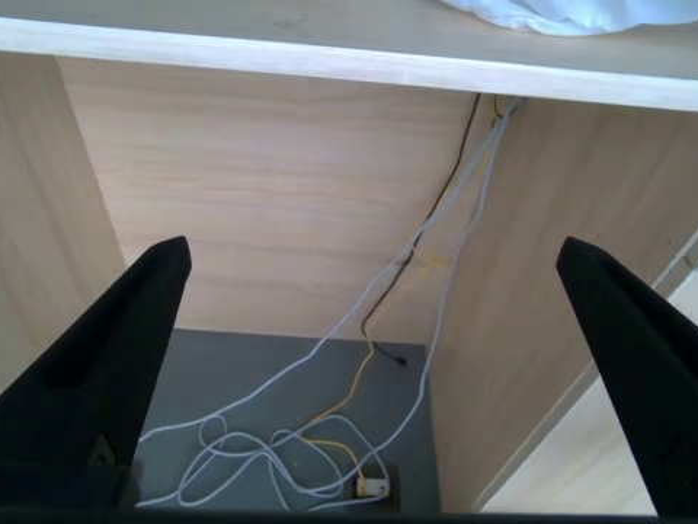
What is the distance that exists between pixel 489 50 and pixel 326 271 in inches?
33.90

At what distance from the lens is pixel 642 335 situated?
9.4 centimetres

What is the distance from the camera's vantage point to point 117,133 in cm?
88.0

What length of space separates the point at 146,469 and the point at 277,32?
3.507ft

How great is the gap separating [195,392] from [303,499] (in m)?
0.360

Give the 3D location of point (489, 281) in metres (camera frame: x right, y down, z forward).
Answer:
(0.245, 0.035, 0.851)

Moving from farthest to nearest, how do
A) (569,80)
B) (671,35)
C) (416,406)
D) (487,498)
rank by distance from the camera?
(416,406) > (487,498) > (671,35) > (569,80)

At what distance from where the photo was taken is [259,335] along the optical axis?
1.282 meters

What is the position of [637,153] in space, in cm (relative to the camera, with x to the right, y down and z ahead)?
(28.1, -10.5, 48.1)

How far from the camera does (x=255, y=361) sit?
1228mm

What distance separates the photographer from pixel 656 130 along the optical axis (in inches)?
17.96

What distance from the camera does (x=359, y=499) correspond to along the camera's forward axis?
1039 mm

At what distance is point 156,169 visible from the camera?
0.931m

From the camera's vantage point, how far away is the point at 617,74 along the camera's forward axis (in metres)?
0.262

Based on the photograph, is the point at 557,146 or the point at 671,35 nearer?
the point at 671,35

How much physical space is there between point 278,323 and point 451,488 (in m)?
0.558

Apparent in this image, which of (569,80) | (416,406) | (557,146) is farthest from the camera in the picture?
(416,406)

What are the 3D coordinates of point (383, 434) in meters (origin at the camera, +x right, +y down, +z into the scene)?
(0.081, 0.402, 1.132)

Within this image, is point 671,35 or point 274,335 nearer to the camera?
point 671,35

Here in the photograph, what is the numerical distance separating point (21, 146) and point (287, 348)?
741mm

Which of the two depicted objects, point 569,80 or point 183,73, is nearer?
point 569,80

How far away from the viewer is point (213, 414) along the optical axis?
1.138m

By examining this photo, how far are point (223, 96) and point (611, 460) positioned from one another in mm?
796
